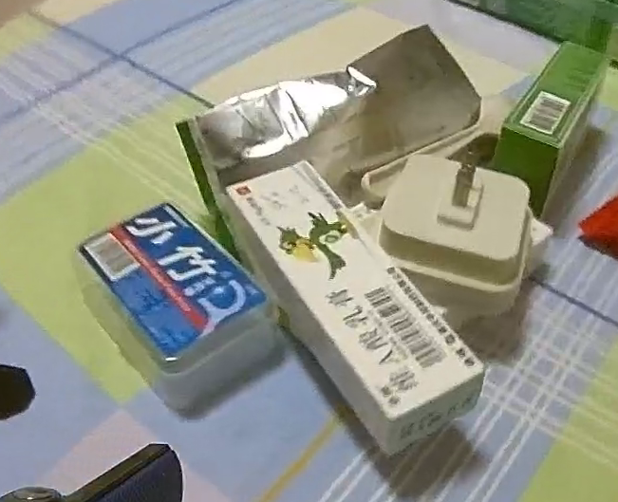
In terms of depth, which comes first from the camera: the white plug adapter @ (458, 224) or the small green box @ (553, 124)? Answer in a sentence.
That would be the white plug adapter.
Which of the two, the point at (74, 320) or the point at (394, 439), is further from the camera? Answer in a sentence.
The point at (74, 320) is more distant.
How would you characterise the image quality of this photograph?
The image is somewhat soft and lacks fine detail, although the main objects remain recognisable.
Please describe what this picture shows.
The picture shows a plastic container with a blue label, a white box with a bird design, a cream-coloured plug device, a green box and a silver-lined wrapper gathered on a checked, multicoloured cloth.
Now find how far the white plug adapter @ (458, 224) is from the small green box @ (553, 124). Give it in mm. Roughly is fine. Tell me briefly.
Approximately 92 millimetres.
